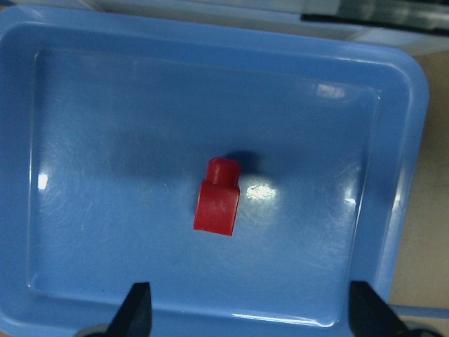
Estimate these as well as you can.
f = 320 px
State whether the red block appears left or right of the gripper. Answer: left
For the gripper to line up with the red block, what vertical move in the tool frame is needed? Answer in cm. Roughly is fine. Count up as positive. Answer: +3
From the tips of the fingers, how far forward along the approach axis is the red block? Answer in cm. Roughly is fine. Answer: 9
